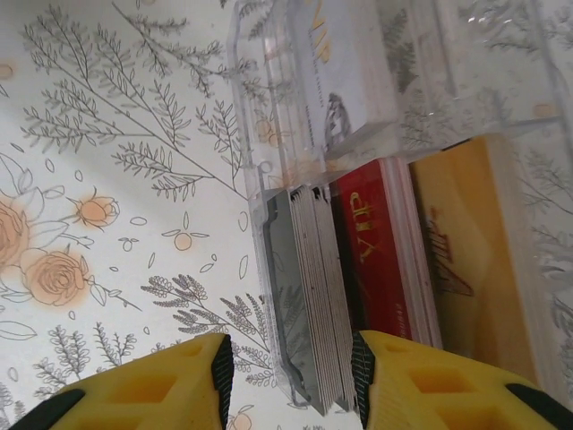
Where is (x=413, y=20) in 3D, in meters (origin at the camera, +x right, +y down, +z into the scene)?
(0.080, -0.126, 0.224)

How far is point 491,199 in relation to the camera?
10.8 centimetres

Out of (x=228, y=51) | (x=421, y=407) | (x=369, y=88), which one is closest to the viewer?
(x=421, y=407)

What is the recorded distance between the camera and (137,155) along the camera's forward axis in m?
0.190

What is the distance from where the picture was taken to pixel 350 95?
5.36 inches

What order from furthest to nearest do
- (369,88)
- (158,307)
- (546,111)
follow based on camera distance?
(546,111)
(158,307)
(369,88)

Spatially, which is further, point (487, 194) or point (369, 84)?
point (369, 84)

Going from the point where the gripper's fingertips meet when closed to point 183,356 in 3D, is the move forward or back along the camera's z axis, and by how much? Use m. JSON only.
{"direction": "back", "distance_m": 0.018}

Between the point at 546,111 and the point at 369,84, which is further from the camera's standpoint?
the point at 546,111

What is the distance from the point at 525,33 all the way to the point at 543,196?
112 millimetres

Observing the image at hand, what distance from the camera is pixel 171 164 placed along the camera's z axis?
0.192 metres

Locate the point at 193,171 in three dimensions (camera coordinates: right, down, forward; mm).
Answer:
(-53, -24, 193)

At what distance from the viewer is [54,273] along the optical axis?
0.581ft

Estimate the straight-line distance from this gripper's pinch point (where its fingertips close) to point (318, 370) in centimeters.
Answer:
4.7

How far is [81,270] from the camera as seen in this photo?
7.05 inches

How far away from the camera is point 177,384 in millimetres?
66

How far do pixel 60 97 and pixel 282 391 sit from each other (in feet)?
0.652

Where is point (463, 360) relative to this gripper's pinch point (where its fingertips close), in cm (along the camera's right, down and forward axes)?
(3.5, -0.6, -2.2)

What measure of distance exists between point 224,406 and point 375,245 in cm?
7.7

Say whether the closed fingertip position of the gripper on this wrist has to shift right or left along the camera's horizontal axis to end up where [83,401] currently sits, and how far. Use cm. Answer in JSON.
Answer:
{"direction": "left", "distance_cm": 3.7}

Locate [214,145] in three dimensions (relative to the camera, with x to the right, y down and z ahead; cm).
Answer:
(-4.2, -3.9, 19.6)

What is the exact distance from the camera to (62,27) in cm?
19.3

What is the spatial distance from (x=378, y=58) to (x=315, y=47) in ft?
0.130

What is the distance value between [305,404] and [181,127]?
6.51 inches

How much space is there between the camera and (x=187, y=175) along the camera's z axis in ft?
0.631

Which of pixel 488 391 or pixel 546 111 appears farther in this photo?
pixel 546 111

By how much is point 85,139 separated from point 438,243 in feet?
0.599
